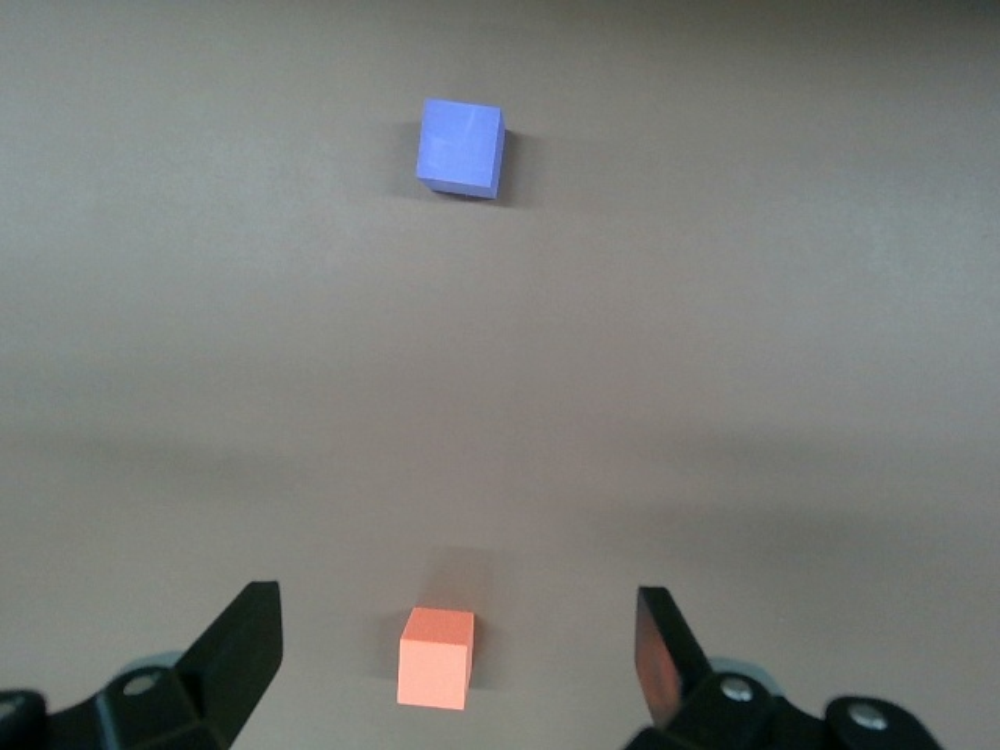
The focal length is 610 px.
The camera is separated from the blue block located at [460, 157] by 471 millimeters.
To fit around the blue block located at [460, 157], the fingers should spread 63 millimeters.
